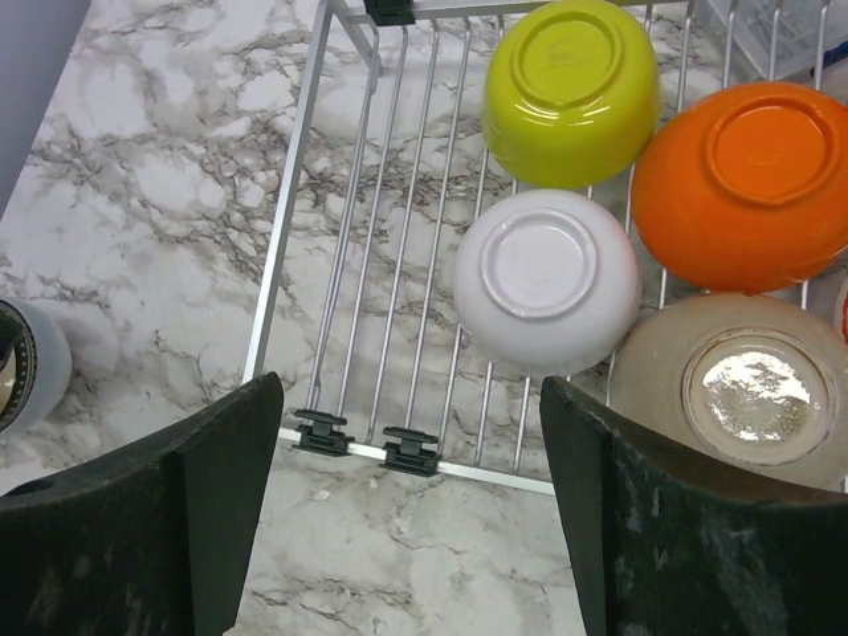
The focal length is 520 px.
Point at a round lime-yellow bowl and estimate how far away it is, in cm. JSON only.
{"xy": [573, 88], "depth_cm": 28.2}
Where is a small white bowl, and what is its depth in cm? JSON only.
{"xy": [546, 278], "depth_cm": 26.7}
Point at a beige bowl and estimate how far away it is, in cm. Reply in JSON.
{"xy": [742, 391], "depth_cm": 22.2}
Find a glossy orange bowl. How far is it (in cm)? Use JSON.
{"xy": [742, 184], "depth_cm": 24.4}
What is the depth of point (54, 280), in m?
0.499
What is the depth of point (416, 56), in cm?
42.6
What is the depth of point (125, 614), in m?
0.075
